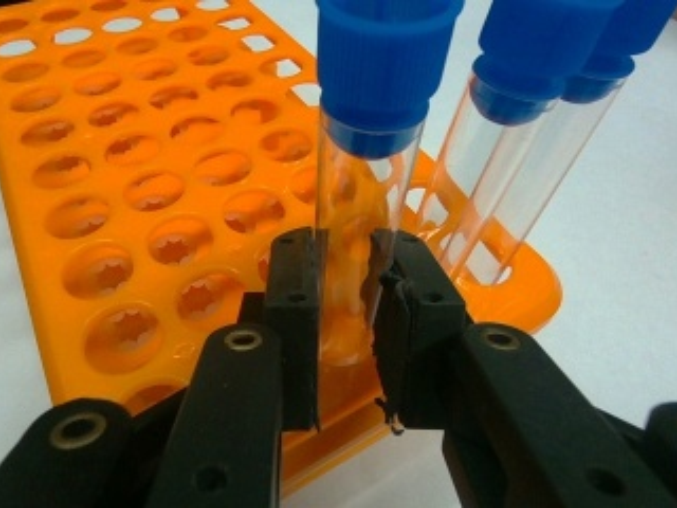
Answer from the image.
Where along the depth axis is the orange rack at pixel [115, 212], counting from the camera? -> 12.7 cm
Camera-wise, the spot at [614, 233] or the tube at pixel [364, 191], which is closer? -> The tube at pixel [364, 191]
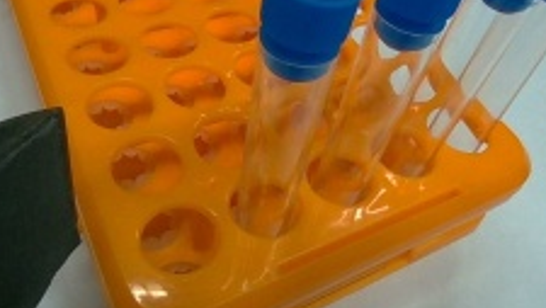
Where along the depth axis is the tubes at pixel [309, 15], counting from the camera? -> 7.7 cm
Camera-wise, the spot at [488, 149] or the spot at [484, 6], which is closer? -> The spot at [484, 6]
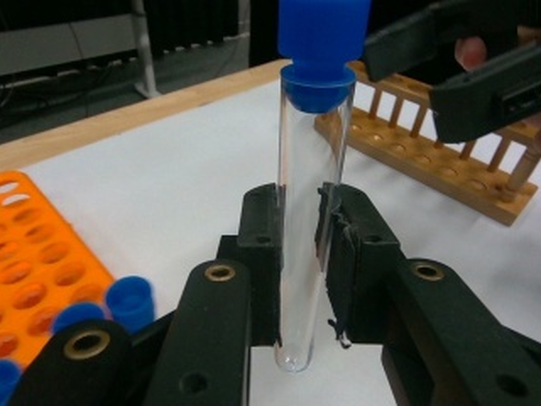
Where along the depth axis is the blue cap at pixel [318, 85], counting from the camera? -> 6.0 cm
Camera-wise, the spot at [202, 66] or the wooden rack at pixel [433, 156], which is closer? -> The wooden rack at pixel [433, 156]
